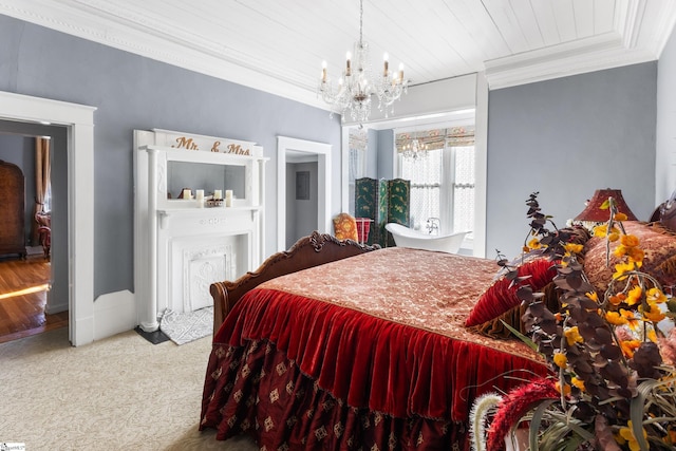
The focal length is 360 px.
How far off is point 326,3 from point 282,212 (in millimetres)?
2595

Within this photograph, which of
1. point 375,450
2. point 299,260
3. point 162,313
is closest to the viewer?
point 375,450

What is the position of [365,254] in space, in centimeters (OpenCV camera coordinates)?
(24, 25, 316)

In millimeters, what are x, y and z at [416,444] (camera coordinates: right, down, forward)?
(306, 849, 1414)

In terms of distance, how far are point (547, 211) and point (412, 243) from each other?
2.18 meters

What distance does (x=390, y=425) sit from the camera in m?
1.50

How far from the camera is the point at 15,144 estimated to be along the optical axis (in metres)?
7.13

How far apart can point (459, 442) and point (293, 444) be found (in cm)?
78

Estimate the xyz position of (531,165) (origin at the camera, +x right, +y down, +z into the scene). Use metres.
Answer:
(2.06, -0.64, 3.88)

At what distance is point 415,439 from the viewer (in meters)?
1.42

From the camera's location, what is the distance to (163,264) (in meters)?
3.47

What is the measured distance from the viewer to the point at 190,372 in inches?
104

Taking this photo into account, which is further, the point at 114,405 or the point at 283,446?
the point at 114,405

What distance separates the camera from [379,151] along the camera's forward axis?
7.27m

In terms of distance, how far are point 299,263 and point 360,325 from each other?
123cm

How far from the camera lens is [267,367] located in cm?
186

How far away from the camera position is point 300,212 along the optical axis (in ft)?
21.1

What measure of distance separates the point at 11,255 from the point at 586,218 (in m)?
9.05

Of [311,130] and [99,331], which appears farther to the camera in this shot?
[311,130]

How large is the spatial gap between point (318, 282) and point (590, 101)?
3.29 metres

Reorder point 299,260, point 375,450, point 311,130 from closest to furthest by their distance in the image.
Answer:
point 375,450
point 299,260
point 311,130

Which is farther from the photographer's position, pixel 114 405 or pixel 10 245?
pixel 10 245

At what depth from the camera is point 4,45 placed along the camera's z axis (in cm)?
263
